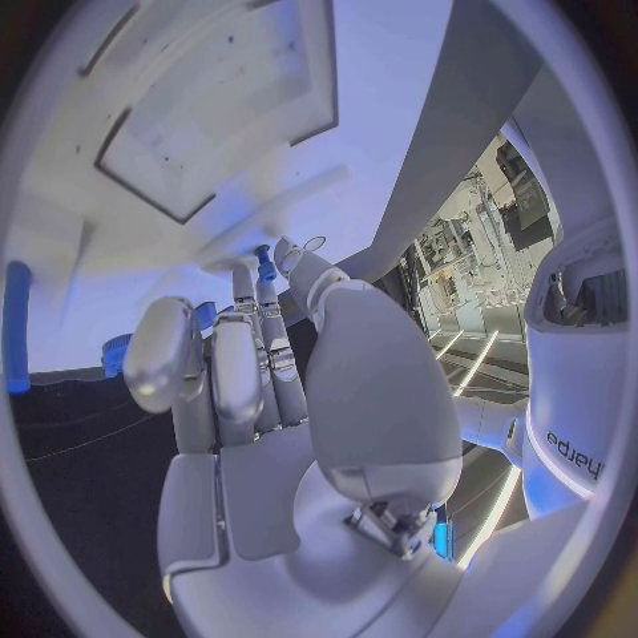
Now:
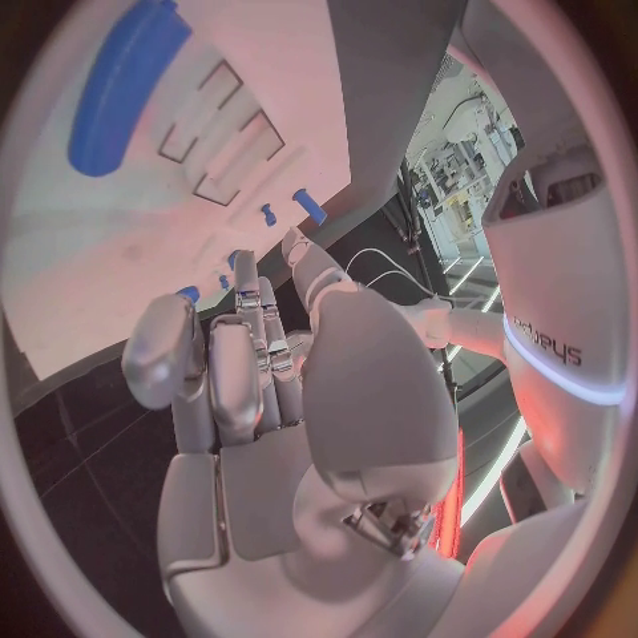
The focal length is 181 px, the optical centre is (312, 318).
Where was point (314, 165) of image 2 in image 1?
[346, 205]
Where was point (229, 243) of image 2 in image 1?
[197, 291]
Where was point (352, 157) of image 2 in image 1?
[388, 211]
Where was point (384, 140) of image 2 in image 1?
[422, 201]
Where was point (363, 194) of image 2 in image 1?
[374, 261]
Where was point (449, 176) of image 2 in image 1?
[437, 251]
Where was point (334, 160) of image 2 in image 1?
[370, 207]
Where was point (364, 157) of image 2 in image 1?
[397, 216]
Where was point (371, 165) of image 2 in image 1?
[397, 228]
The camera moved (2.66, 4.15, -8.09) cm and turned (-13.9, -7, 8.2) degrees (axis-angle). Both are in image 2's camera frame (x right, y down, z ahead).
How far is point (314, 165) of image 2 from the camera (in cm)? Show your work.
Same point in image 1: (346, 205)
Lens distortion: too large to triangulate
Depth by eye ≈ 18.8 cm
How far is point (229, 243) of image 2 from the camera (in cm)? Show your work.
Same point in image 1: (197, 291)
Lens distortion: too large to triangulate
Depth by eye ≈ 22.3 cm
